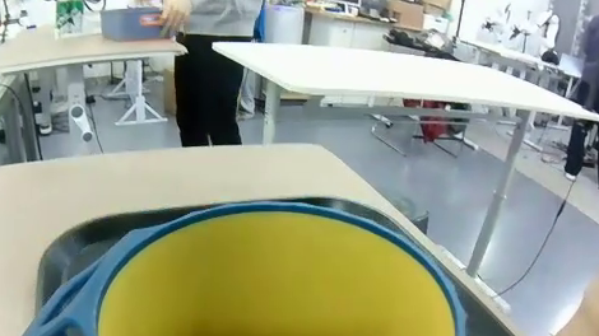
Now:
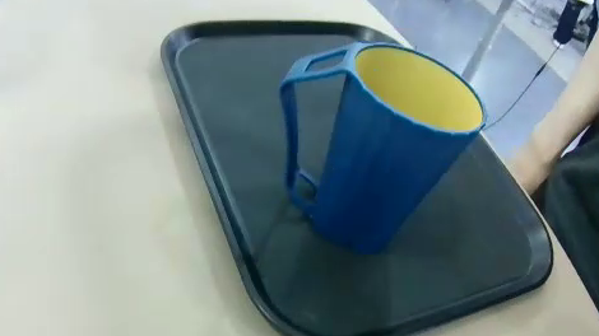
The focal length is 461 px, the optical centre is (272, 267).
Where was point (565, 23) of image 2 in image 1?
[573, 152]
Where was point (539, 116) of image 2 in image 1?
[566, 258]
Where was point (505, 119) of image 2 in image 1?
[529, 275]
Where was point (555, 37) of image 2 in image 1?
[566, 170]
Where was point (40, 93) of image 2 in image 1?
out of view
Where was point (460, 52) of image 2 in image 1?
[475, 210]
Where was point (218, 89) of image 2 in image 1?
hidden
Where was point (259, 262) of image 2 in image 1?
out of view
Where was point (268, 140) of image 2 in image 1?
out of view
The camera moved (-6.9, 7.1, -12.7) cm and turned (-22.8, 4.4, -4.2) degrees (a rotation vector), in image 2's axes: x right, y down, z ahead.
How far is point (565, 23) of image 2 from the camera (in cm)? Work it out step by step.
Same point in image 1: (573, 152)
Lens distortion: too large to triangulate
Depth: about 286.1 cm
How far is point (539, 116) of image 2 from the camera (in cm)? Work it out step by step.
Same point in image 1: (566, 258)
Lens distortion: too large to triangulate
Depth: about 219.3 cm
